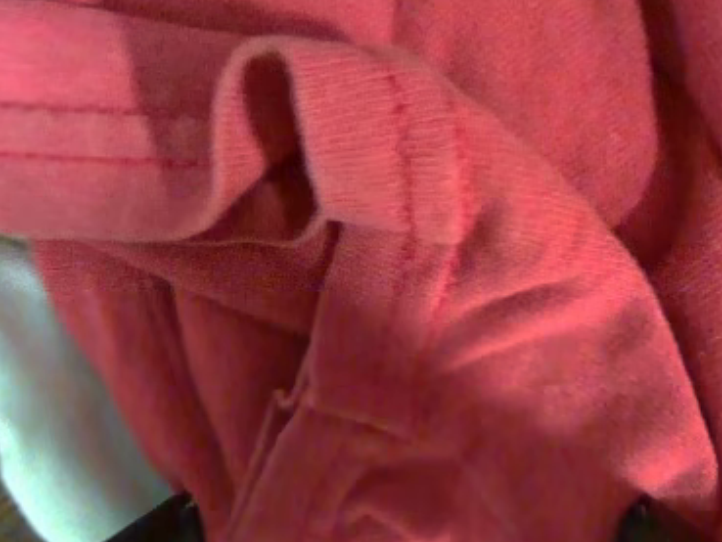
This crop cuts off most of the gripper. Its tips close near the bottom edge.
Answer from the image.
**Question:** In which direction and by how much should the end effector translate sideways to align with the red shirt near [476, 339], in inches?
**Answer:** 0.4 in right.

